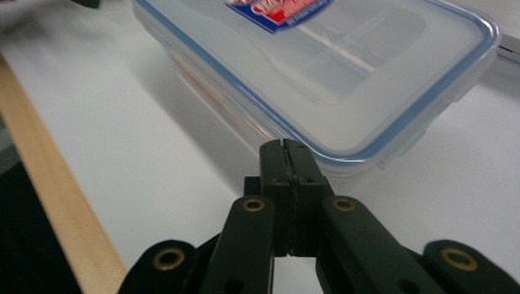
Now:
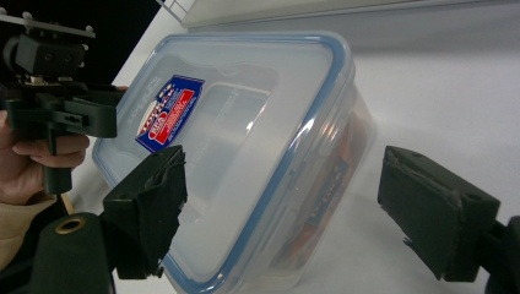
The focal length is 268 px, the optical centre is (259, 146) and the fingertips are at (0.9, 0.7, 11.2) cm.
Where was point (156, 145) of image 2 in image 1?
[268, 22]
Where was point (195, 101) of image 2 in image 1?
[326, 3]
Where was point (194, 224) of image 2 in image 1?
[316, 105]
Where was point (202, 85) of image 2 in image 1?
out of view
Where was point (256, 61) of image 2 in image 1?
[405, 4]
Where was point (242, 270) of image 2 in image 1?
[387, 156]
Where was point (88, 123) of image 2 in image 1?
out of view
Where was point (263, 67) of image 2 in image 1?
[411, 12]
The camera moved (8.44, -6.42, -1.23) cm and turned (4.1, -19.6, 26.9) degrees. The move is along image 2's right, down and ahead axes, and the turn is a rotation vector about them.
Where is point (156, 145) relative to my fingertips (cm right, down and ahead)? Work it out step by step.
Match in image 1: (268, 22)
Lens distortion: small
Without the rotation = (268, 22) rotated by (-4.1, 19.6, -26.9) degrees = (304, 28)
Disparity in x = 304 - 156 = 148 px
Pixels from centre = 304 - 259 = 45 px
Depth = (focal length * move right - pixels from centre * move ahead) / disparity = (268 * 8.44 - 45 * (-1.23)) / 148 = (2261.92 - (-55.35)) / 148 = 2317.27 / 148 = 15.7 cm
Right of the camera = (x - centre x) * depth / focal length = (156 - 259) * 15.7 / 268 = -6.0 cm
Down from the camera = (y - centre y) * depth / focal length = (145 - 146) * 15.7 / 268 = -0.1 cm
Offset = (right, down, depth) - fingertips = (-6.0, -0.1, 15.7) - (0.9, 0.7, 11.2) = (-6.9, -0.8, 4.5) cm
Between the fingers? no
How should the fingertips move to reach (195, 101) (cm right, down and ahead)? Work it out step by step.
Match in image 1: (326, 3)
Lens distortion: small
Without the rotation = (326, 3) rotated by (-4.1, 19.6, -26.9) degrees = (350, -25)
Disparity in x = 350 - 195 = 155 px
Pixels from centre = 350 - 259 = 91 px
Depth = (focal length * move right - pixels from centre * move ahead) / disparity = (268 * 8.44 - 91 * (-1.23)) / 155 = (2261.92 - (-111.93)) / 155 = 2373.85 / 155 = 15.3 cm
Right of the camera = (x - centre x) * depth / focal length = (195 - 259) * 15.3 / 268 = -3.7 cm
Down from the camera = (y - centre y) * depth / focal length = (101 - 146) * 15.3 / 268 = -2.6 cm
Offset = (right, down, depth) - fingertips = (-3.7, -2.6, 15.3) - (0.9, 0.7, 11.2) = (-4.6, -3.3, 4.1) cm
Between the fingers? no
